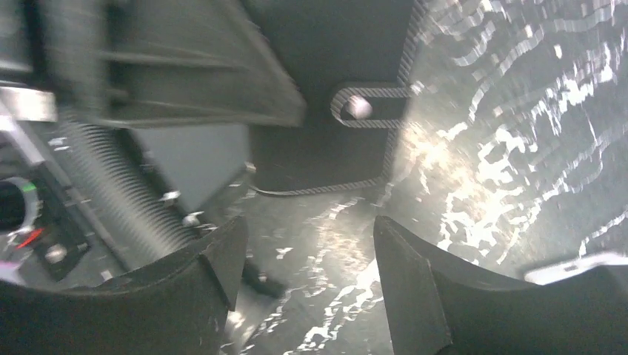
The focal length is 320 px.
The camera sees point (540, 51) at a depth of 25.0 cm.
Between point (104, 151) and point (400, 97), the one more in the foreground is point (400, 97).
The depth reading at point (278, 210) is 30.9 cm.
